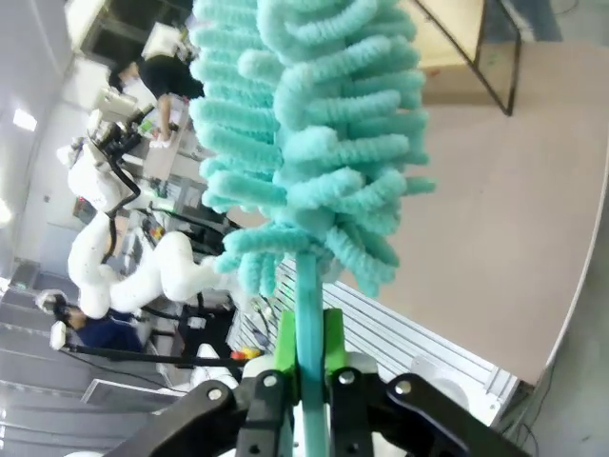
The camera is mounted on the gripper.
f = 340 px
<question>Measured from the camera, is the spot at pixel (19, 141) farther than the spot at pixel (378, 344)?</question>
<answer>Yes</answer>
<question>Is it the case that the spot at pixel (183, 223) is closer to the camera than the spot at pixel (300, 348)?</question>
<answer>No</answer>
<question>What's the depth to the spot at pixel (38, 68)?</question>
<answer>About 3.06 m</answer>
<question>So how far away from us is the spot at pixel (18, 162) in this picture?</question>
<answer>About 3.79 m</answer>
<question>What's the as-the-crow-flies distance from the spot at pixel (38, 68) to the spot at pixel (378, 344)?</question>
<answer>About 4.89 m</answer>
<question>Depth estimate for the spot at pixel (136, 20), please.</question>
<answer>About 5.13 m</answer>
